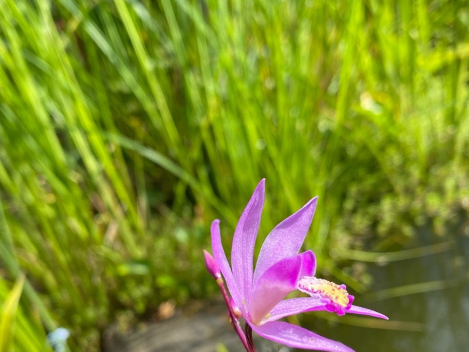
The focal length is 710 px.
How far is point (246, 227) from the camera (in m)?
0.191
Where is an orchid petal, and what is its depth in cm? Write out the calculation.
Position in the image: (247, 241)
Endpoints: (237, 301), (262, 179)
Size in the image = √((262 - 237)² + (301 - 179)²) = 125 px
Actual size ≈ 3.3 cm
Depth = focal length · actual size / size in the image = 710 · 3.3 / 125 = 18.7 cm
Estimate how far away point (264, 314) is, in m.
0.181
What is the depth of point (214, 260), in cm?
18.3
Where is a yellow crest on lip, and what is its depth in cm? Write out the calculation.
Position in the image: (327, 292)
Endpoints: (299, 279), (351, 303)
Size in the image = √((351 - 299)² + (303 - 279)²) = 57 px
Actual size ≈ 1.5 cm
Depth = focal length · actual size / size in the image = 710 · 1.5 / 57 = 18.7 cm
